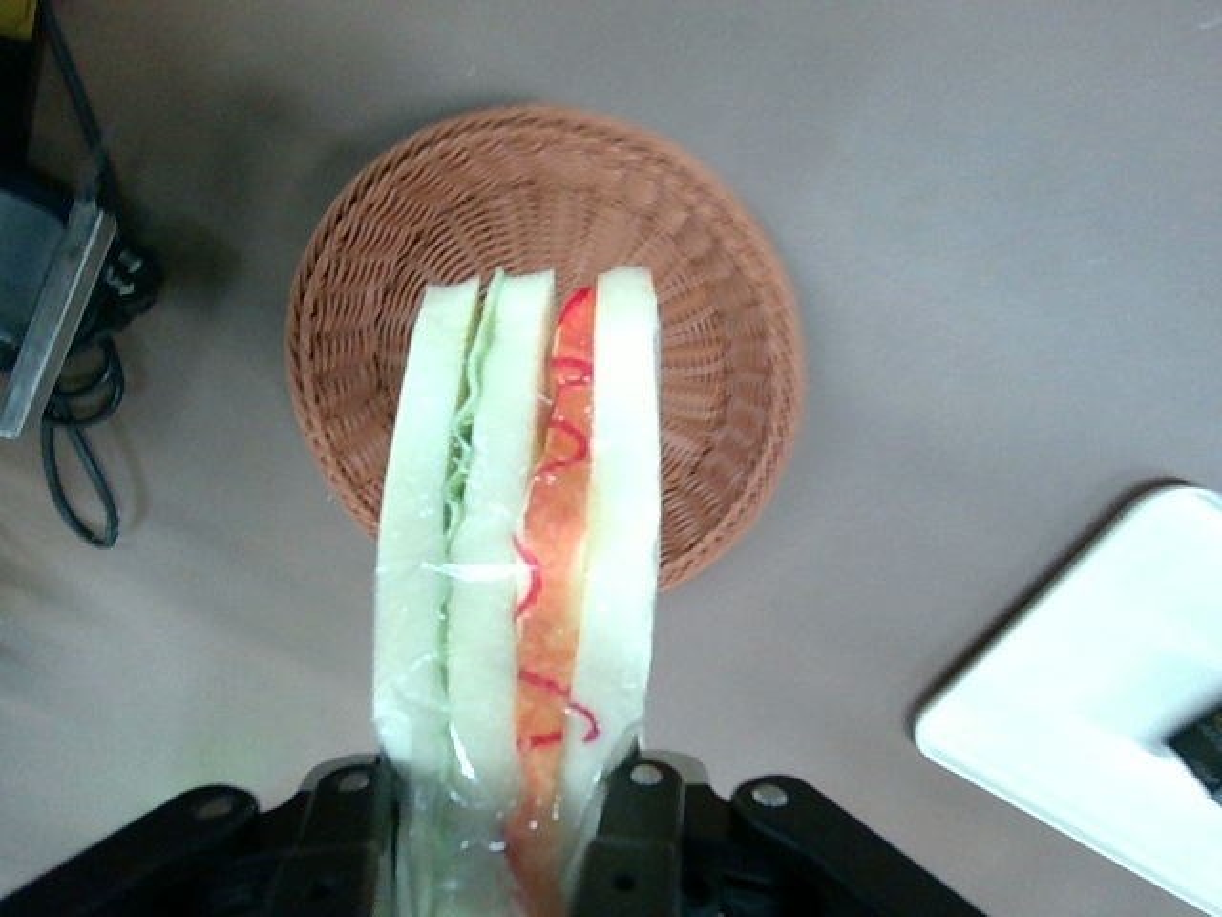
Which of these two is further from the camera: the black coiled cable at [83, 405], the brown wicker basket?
the black coiled cable
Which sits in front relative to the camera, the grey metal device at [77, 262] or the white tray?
the grey metal device
